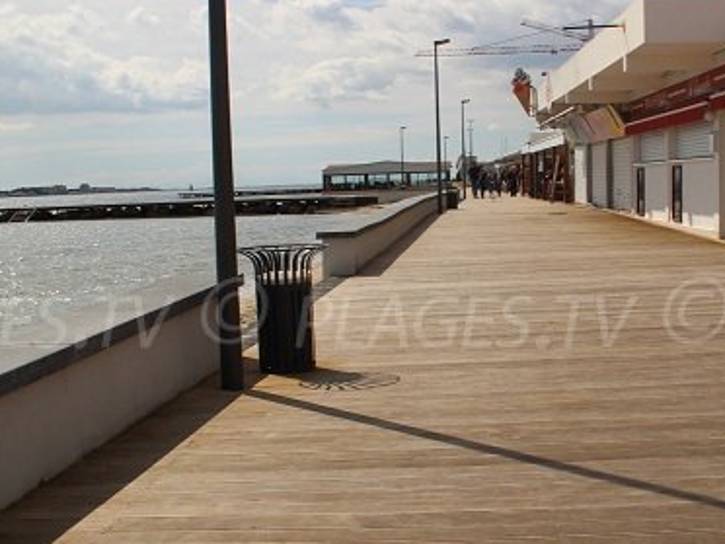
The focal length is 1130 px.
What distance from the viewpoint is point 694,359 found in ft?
27.7

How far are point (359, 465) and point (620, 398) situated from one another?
2.19 m

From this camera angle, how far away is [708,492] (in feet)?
16.2

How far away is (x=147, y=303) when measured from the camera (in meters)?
7.53

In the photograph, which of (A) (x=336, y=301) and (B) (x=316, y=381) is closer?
(B) (x=316, y=381)

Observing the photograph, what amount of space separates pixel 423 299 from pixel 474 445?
284 inches

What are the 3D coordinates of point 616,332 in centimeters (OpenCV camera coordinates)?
(229, 54, 1003)

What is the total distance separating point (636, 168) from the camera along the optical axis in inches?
1278

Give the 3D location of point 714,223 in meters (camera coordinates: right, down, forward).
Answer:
(7.22, -1.01, 22.76)

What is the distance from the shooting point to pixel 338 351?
31.2 feet

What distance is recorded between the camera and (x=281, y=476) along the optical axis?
555cm

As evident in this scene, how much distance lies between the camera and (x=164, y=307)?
738 centimetres

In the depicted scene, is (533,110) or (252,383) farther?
(533,110)

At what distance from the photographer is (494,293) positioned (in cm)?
1364

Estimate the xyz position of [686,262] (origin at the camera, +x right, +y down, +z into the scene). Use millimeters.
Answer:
(4994, -155, 17092)

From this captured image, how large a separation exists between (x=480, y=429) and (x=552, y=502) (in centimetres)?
151

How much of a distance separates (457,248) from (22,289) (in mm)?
17705

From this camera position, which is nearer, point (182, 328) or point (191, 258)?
point (182, 328)

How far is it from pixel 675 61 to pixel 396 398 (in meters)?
20.4

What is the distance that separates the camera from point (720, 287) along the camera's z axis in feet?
43.5

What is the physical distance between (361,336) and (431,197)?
116 ft

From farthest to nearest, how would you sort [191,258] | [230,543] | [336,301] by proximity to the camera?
[191,258] → [336,301] → [230,543]

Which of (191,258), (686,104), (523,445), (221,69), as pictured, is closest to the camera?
(523,445)
